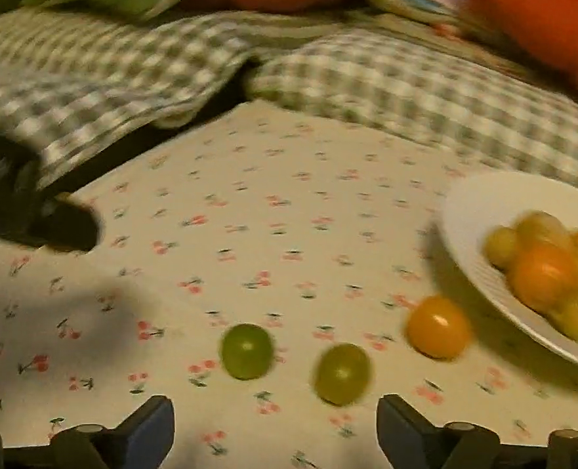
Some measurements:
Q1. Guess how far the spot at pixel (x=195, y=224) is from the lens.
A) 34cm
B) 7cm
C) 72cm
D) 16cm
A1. A

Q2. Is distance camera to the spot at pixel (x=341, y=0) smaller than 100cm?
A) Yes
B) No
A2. A

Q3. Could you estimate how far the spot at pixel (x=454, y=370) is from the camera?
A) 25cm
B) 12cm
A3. A

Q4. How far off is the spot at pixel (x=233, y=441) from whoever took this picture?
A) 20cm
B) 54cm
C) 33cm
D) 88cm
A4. A

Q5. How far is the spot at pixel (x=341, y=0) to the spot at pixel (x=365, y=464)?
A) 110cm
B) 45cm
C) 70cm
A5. C

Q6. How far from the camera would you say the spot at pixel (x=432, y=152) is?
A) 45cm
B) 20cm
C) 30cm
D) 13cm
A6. A

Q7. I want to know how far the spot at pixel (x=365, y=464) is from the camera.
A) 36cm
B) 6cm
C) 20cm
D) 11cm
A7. C

